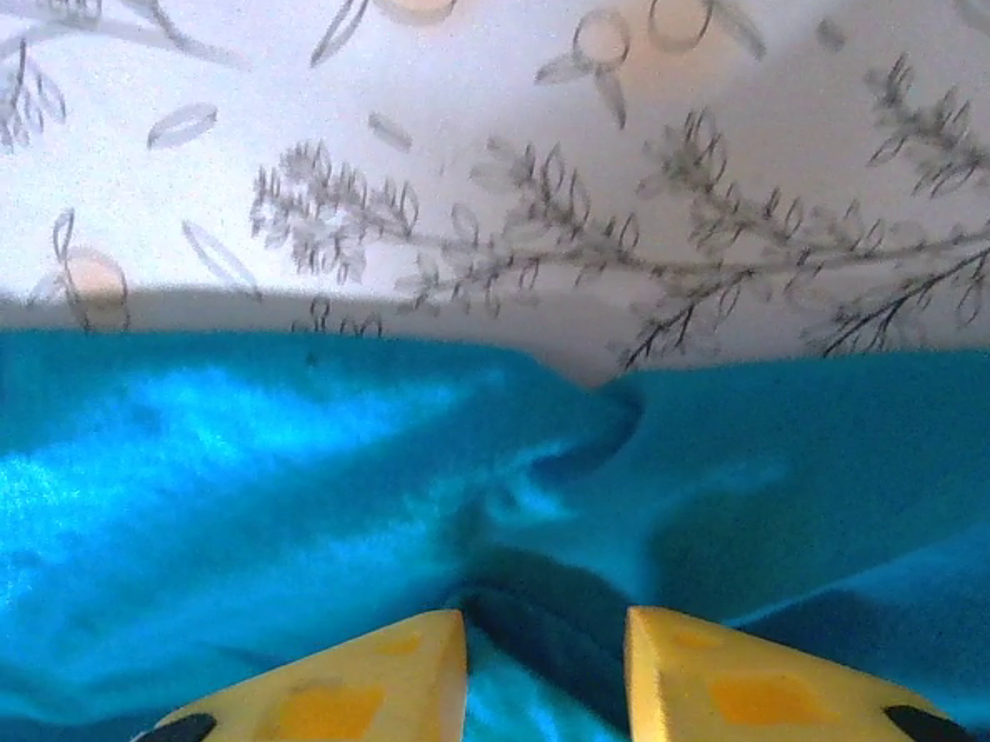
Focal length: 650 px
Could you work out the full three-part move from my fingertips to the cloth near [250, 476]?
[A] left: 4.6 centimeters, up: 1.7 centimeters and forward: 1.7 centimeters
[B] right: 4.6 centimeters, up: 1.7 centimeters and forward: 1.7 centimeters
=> A
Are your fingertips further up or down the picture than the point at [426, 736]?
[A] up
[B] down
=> A
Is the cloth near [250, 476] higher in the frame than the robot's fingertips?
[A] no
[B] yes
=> B
